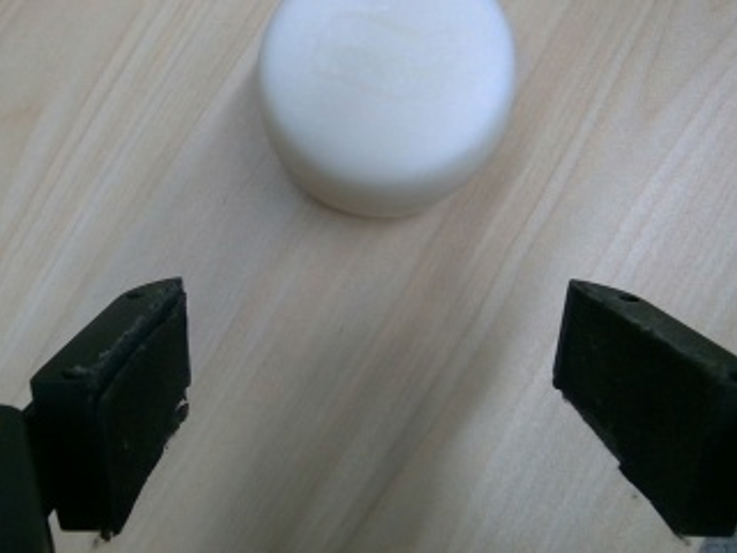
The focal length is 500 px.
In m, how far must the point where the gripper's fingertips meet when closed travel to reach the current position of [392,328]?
0.036

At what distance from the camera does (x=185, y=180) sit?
0.502ft

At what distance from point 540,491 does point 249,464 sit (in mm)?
83

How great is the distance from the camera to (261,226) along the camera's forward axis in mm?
152

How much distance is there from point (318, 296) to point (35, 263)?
0.298ft

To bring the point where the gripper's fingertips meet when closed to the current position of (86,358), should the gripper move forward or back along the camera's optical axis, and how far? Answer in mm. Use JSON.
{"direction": "back", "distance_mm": 49}

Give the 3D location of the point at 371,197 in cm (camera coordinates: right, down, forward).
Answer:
(0.1, -2.0, 12.4)

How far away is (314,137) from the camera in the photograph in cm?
11.8

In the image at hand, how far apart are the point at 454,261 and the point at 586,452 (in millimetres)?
65

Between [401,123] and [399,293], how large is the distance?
0.052m

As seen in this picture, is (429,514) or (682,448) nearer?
(682,448)

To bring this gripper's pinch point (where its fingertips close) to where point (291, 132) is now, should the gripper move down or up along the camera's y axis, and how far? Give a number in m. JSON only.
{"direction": "up", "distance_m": 0.042}

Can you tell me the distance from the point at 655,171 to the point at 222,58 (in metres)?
0.137

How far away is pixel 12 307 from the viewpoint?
0.487 ft

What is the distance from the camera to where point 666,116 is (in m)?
0.156

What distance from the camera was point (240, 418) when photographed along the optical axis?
0.146m

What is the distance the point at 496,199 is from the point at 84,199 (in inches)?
5.06

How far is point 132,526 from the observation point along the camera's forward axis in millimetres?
143

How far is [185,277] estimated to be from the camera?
5.90 inches

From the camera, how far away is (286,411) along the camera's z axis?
0.146 meters

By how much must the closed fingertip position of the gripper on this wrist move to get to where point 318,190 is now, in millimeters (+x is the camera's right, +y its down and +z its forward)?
(-14, -30, 17)

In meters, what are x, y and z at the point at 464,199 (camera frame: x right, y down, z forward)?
(0.028, -0.023, 0.153)

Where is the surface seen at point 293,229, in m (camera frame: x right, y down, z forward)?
(-0.023, -0.014, 0.152)

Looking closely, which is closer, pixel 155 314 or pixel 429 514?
pixel 155 314
